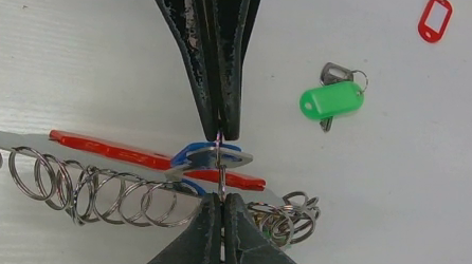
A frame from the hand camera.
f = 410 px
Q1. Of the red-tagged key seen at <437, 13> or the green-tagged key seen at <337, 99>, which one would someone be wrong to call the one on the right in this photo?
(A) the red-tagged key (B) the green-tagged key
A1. B

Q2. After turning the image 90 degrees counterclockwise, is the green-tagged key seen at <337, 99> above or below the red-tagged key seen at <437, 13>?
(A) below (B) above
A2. A

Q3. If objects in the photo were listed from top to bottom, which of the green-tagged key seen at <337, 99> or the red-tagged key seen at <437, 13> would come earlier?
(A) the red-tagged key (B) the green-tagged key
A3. A

